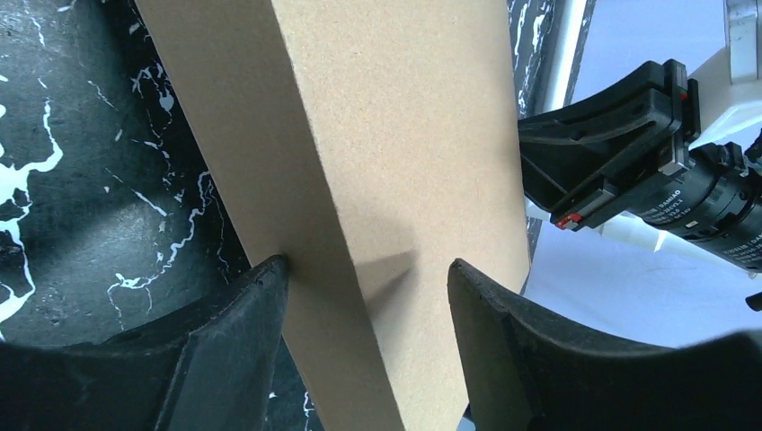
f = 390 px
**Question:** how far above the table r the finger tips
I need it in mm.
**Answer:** 91 millimetres

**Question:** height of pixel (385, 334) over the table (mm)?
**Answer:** 108 millimetres

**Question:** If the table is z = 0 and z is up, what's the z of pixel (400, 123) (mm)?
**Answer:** 94 millimetres

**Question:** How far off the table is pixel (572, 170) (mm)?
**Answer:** 120 millimetres

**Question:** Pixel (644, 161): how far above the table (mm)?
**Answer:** 158 millimetres

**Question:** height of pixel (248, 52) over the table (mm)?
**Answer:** 79 millimetres

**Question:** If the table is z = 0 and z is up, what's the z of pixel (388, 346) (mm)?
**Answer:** 109 millimetres

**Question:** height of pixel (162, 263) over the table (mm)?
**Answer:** 0 millimetres

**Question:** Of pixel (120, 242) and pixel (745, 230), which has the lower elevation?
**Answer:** pixel (120, 242)

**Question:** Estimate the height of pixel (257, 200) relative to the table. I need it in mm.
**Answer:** 68 millimetres

